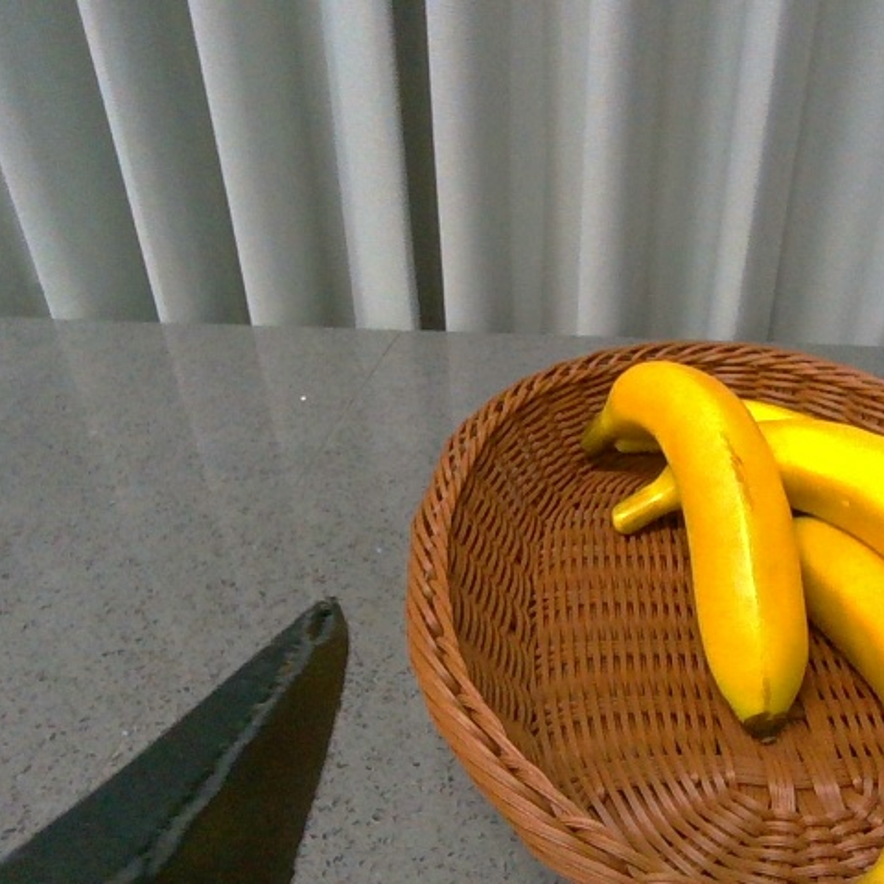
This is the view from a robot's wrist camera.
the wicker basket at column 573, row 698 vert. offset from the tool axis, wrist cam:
down by 0.147 meters
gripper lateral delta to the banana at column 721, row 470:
right by 0.061 meters
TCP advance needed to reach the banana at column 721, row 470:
0.167 meters
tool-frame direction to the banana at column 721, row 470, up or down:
down
